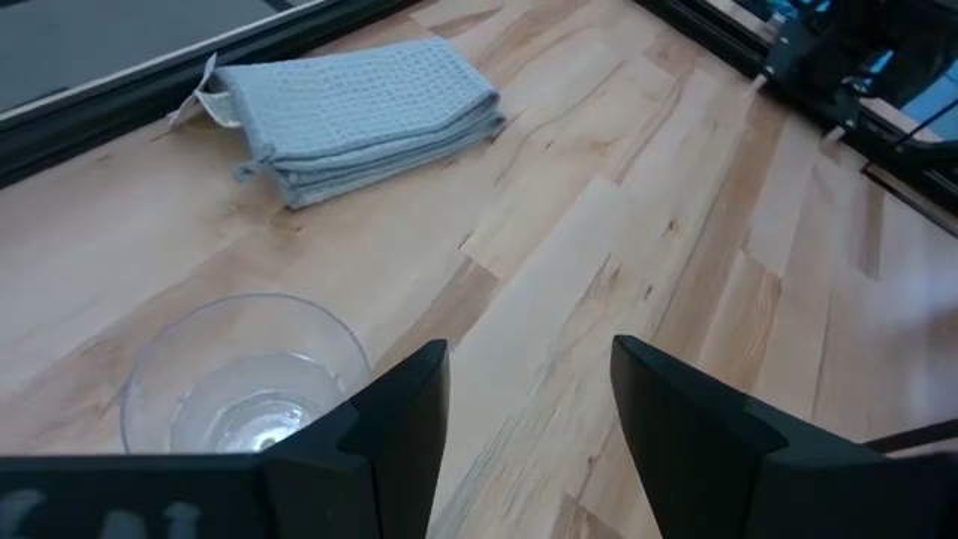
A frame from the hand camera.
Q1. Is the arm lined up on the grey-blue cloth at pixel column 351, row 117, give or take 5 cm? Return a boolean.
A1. False

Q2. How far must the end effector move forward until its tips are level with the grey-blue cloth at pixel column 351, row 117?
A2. 0.232 m from the fingertips.

